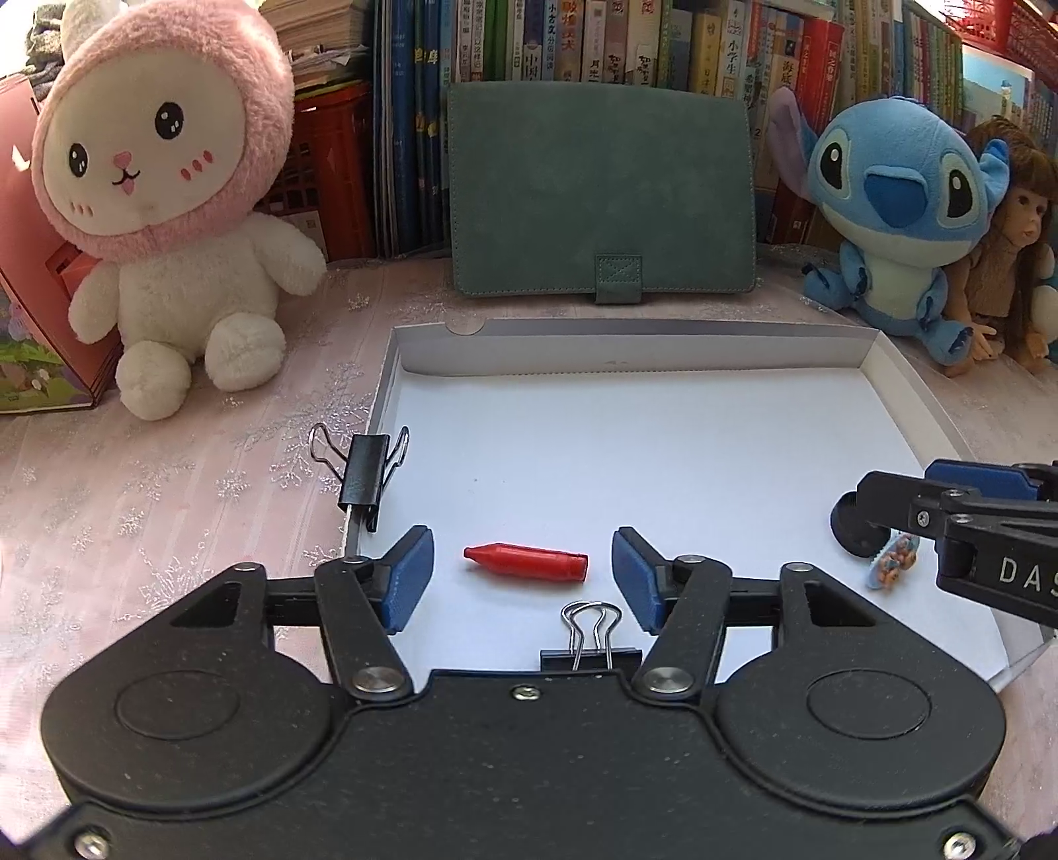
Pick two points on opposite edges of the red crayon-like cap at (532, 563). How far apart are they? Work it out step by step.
Physical span: about 4.6 cm
Opposite edges: (463, 555), (587, 571)
Apparent span = sqrt((587 - 463)^2 + (571 - 555)^2) = 125 px
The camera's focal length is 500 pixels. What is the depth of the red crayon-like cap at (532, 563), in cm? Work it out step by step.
Distance = focal length * physical span / apparent span = 500 * 4.6 / 125 = 18.4 cm
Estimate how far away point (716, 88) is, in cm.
31.7
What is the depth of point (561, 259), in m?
0.307
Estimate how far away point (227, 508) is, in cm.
19.5
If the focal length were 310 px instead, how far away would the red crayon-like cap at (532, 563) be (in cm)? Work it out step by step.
Distance = focal length * physical span / apparent span = 310 * 4.6 / 125 = 11.4 cm
